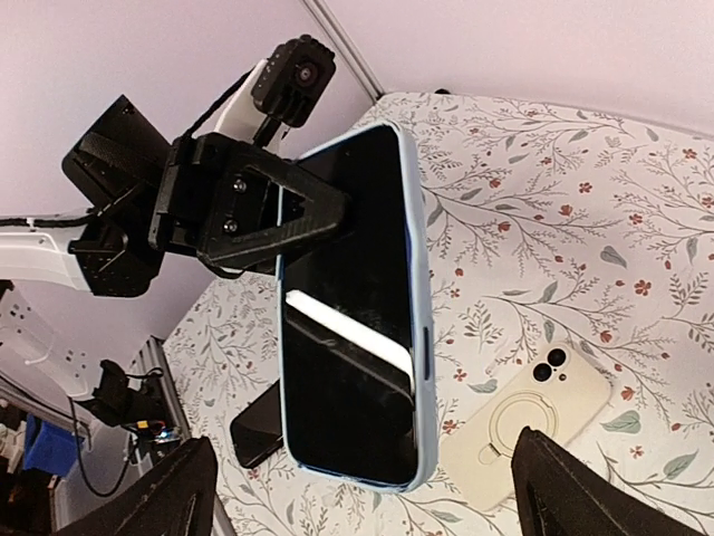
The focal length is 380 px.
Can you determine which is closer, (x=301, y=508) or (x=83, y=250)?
(x=83, y=250)

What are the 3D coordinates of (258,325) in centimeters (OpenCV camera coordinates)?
(-14.9, 8.7, 54.6)

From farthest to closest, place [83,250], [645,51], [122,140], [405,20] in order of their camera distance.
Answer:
[405,20]
[645,51]
[83,250]
[122,140]

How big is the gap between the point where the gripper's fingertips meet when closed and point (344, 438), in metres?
0.047

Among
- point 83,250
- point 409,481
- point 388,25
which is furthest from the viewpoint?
point 388,25

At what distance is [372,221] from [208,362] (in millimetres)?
514

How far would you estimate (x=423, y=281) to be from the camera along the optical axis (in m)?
0.132

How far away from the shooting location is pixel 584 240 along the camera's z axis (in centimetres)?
34.3

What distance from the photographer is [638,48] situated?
0.312 meters

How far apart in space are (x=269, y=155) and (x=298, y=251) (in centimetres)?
4.8

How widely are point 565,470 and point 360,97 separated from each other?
86.2 centimetres

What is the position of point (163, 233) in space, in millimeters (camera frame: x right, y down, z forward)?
(-103, -17, 182)

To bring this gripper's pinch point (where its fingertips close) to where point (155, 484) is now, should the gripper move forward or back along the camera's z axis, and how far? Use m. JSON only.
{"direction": "back", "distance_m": 0.030}

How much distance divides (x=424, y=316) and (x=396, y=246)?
0.027 m

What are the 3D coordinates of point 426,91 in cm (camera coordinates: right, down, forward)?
(13.5, -35.0, 70.0)

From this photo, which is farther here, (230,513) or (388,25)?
(388,25)

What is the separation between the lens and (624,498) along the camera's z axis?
0.167ft

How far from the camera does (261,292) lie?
587mm

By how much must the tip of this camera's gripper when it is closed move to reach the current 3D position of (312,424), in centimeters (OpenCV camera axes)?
(-2.1, 1.4, 5.6)

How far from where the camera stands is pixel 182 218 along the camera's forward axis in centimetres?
18.3

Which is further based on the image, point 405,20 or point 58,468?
point 58,468

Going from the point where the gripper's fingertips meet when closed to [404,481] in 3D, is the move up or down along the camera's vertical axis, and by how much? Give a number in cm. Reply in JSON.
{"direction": "down", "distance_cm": 2.3}

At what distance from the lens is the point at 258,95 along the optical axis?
0.655 ft

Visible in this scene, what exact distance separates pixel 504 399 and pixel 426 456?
208 millimetres

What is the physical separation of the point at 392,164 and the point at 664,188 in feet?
1.192

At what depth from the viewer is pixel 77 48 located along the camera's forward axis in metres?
0.444

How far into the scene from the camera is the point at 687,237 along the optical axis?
27.4 cm
